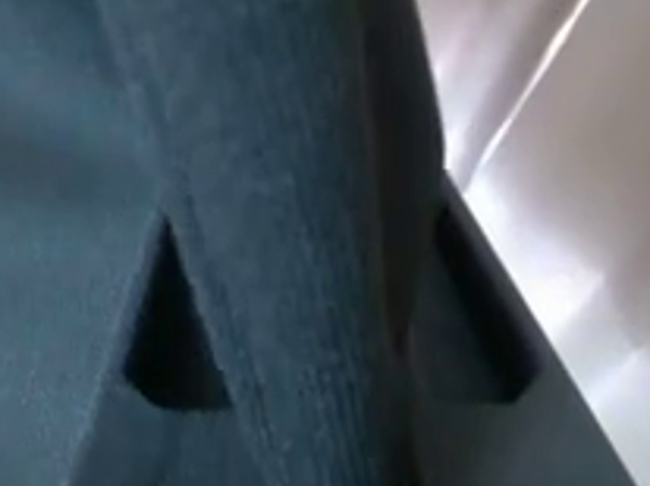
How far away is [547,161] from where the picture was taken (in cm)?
86.7

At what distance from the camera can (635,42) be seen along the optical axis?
73.6 cm

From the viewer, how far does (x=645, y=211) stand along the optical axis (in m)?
0.853

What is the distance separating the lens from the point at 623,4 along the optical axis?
72.1cm

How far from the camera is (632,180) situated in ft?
2.746

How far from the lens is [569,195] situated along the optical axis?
883mm
